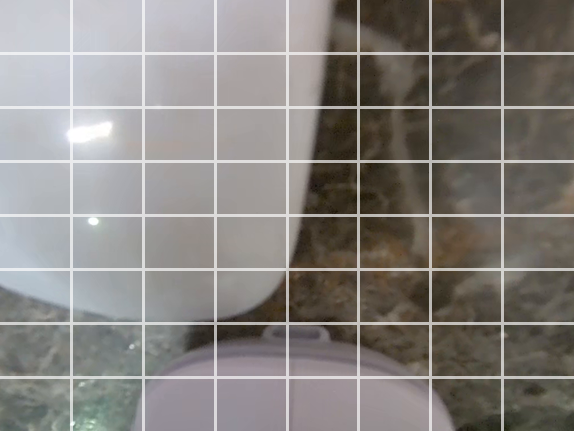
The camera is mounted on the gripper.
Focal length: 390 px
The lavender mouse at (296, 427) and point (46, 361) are 6cm apart.
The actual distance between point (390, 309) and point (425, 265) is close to 1cm.
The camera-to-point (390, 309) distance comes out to 7cm.
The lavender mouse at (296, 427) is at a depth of 6cm.
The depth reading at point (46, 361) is 8cm.
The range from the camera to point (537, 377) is 7cm.
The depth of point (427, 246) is 7cm.
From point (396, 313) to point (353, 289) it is 1cm.
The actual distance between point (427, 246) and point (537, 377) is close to 4cm.
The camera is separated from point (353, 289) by 7cm.
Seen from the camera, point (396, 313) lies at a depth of 7cm.
